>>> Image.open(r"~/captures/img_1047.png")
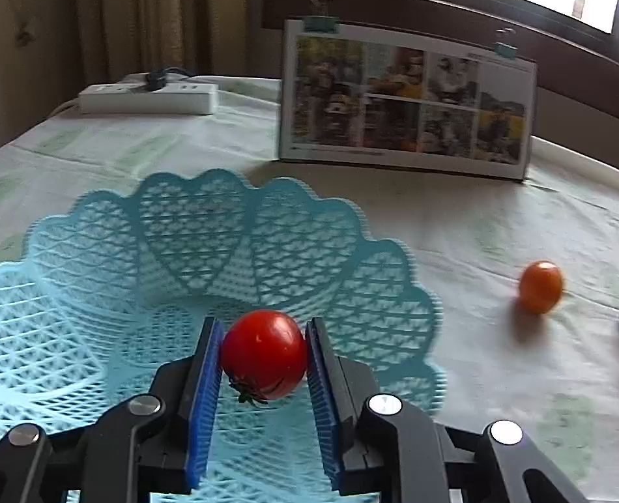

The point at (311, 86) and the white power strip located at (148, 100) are 8.8 inches apart.
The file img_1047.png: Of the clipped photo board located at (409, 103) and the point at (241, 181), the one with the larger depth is the clipped photo board located at (409, 103).
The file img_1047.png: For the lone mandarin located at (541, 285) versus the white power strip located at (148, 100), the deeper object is the white power strip.
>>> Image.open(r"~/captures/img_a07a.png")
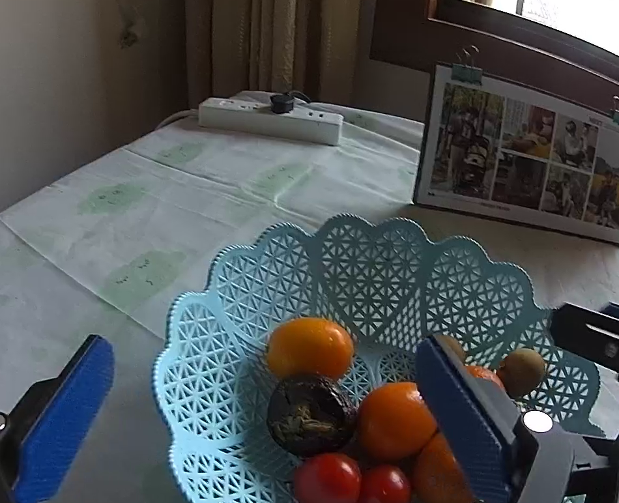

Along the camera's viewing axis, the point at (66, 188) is 13.4 inches out.
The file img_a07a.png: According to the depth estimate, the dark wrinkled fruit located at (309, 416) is 6.4 inches from the camera.
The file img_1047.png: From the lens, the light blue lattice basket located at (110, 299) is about 8.4 inches away.
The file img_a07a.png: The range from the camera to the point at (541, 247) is 14.3 inches.
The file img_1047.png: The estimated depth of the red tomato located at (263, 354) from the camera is 4.2 inches.
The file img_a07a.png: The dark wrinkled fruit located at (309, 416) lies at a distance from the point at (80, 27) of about 28.5 inches.
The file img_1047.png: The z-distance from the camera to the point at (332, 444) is 3.0 inches.
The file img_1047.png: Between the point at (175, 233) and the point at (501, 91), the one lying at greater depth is the point at (501, 91).
